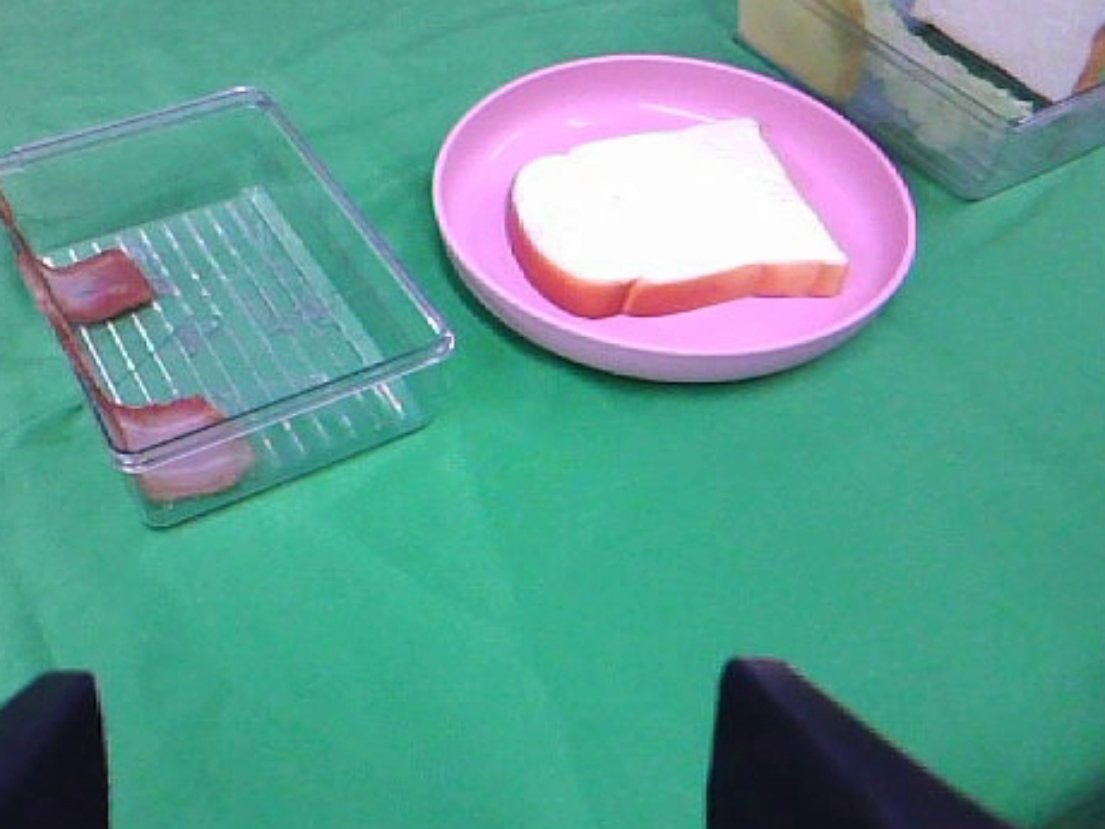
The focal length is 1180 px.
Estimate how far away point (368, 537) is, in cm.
44.1
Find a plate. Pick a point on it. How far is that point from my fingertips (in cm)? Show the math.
Where the fingertips would meet: pixel (403, 749), depth ≈ 12.1 cm
Plate: pixel (613, 94), depth ≈ 59.5 cm
Forward = object depth − fingertip depth = 59.5 − 12.1 = 47.4 cm
Right of the fingertips ≈ 10.5 cm
Down from the fingertips ≈ -20.3 cm
Distance = √(forward² + right² + down²) = √(47.4² + 10.5² + (-20.3)²) = 52.6 cm
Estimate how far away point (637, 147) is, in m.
0.555
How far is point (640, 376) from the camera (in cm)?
48.1
